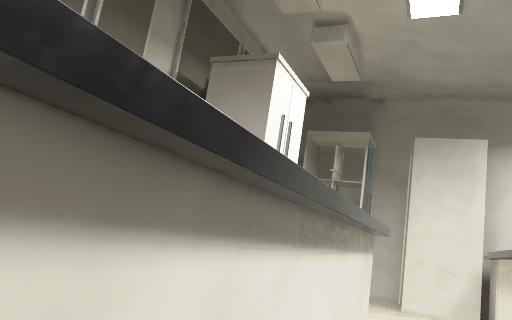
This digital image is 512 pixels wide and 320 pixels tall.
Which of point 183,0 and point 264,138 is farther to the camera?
point 183,0

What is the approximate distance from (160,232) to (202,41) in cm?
373.4

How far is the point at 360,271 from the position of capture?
1751 mm

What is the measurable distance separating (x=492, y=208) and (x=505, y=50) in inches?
89.49

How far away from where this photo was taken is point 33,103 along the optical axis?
1.018ft

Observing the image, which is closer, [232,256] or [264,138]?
[232,256]

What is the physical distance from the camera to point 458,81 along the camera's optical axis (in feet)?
18.08

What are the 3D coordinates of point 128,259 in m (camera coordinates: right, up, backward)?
(-0.140, -0.109, -0.417)

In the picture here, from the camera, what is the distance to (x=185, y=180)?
50.2 cm

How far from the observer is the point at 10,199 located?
298 mm

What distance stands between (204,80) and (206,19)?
0.63 metres

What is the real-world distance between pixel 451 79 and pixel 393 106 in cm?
110.5

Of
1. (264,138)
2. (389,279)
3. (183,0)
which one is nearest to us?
(264,138)

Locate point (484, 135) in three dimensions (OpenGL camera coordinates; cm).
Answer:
(346.6, 37.2, -576.8)

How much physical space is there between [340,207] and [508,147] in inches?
227.52

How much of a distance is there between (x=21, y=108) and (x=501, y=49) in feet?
17.76

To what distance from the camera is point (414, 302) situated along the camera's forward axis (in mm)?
4986

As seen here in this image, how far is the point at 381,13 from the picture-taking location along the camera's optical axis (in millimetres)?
4209

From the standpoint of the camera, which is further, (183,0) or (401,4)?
(401,4)

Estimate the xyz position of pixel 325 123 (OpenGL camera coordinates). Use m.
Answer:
(1.257, 0.660, -6.878)

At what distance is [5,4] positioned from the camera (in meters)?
0.22

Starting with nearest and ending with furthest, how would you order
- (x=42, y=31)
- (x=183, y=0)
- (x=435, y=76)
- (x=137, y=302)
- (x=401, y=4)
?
(x=42, y=31) → (x=137, y=302) → (x=183, y=0) → (x=401, y=4) → (x=435, y=76)

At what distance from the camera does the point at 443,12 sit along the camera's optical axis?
12.902 feet
